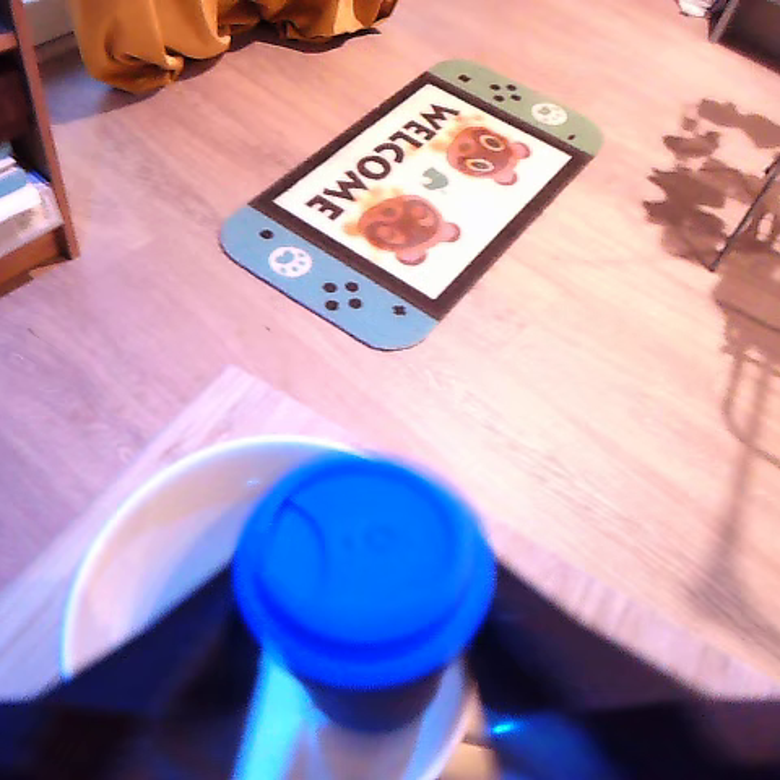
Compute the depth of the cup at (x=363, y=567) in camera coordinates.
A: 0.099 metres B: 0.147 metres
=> A
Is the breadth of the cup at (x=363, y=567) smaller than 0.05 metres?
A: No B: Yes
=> B
